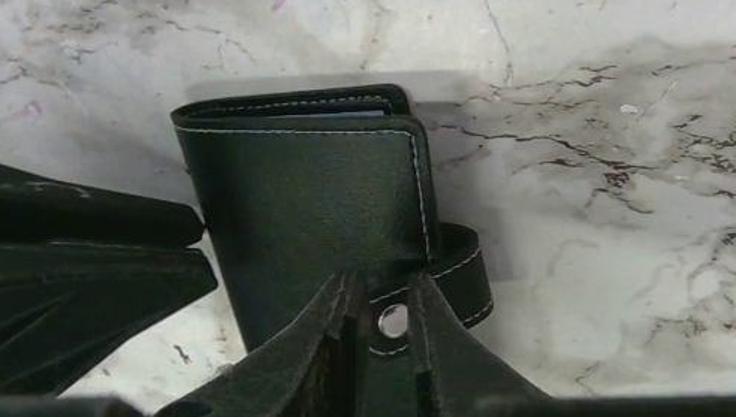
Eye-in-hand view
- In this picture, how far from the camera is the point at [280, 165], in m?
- 0.168 meters
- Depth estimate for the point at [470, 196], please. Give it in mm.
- 174 millimeters
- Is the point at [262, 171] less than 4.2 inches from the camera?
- no
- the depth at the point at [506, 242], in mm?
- 176 millimeters
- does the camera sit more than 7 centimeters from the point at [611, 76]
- yes
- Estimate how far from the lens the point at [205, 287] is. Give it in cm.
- 18.2 centimeters
